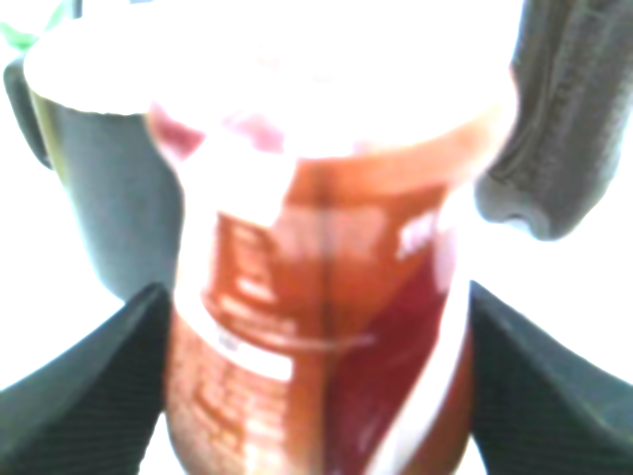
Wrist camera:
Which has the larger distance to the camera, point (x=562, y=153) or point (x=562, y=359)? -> point (x=562, y=153)
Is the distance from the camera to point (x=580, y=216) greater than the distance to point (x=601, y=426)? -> yes
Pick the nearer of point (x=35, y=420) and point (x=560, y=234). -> point (x=35, y=420)
